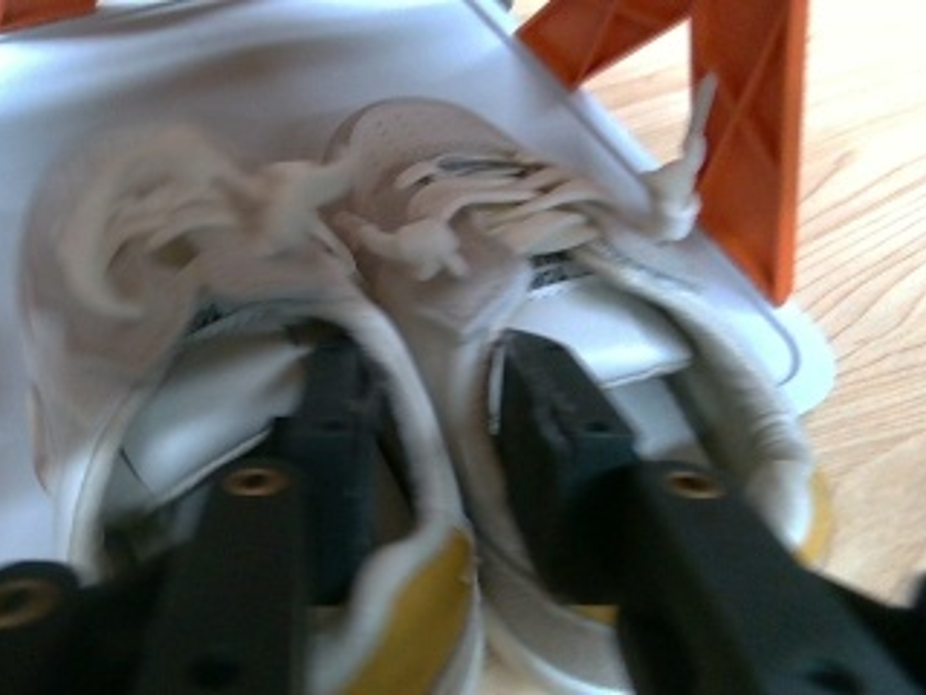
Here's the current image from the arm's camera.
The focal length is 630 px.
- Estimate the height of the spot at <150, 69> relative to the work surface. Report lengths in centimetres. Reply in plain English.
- It's 0.0cm up.
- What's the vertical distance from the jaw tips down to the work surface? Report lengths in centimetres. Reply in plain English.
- I'd estimate 5.5cm.
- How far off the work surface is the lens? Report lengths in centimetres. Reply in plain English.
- It's 15.6cm up.
